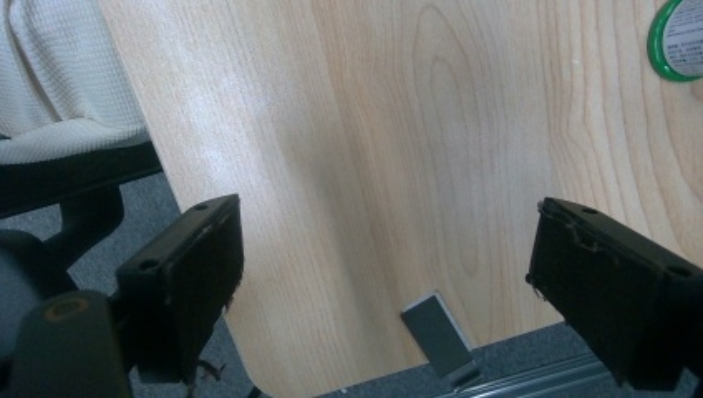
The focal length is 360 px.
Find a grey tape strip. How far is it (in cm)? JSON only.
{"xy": [440, 337], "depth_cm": 18.4}
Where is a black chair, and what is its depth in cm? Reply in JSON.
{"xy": [75, 191], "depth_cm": 30.0}
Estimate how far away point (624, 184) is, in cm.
17.6
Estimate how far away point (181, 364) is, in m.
0.07
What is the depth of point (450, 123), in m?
0.16
